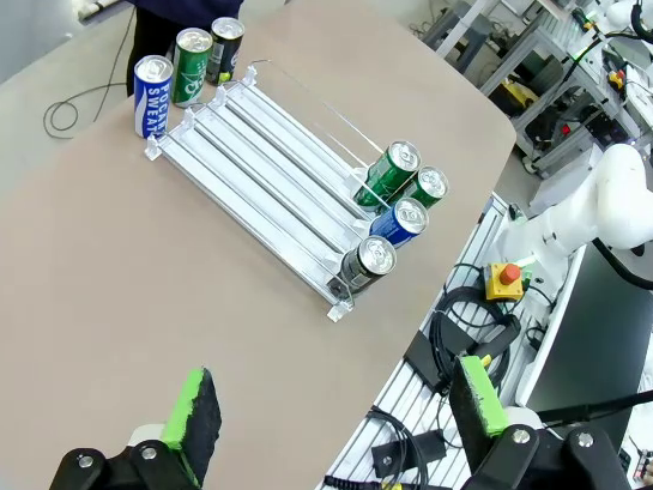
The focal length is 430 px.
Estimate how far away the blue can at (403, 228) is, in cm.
56.9
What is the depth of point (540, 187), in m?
2.262
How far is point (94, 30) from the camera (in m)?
1.757
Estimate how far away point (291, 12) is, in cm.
83.5
